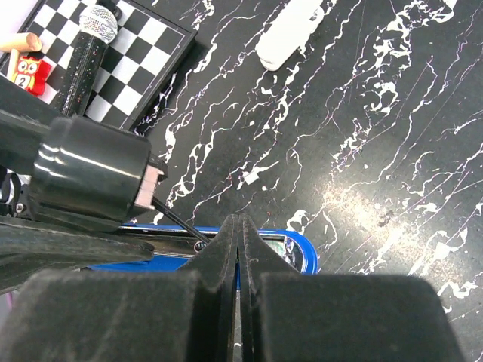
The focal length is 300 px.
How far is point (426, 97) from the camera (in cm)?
34.9
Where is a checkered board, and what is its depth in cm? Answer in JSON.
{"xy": [148, 48], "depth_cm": 43.8}
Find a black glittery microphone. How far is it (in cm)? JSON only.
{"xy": [98, 23], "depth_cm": 41.4}
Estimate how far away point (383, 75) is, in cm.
36.5
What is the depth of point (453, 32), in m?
0.352
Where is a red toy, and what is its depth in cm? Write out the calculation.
Pixel: (32, 71)
Edges: (16, 69), (44, 80)
Span in the image = sqrt((44 - 16)^2 + (80 - 69)^2) = 30 px
Real span: about 4.9 cm
Distance = focal length * real span / span in the image = 300 * 4.9 / 30 = 49.0 cm
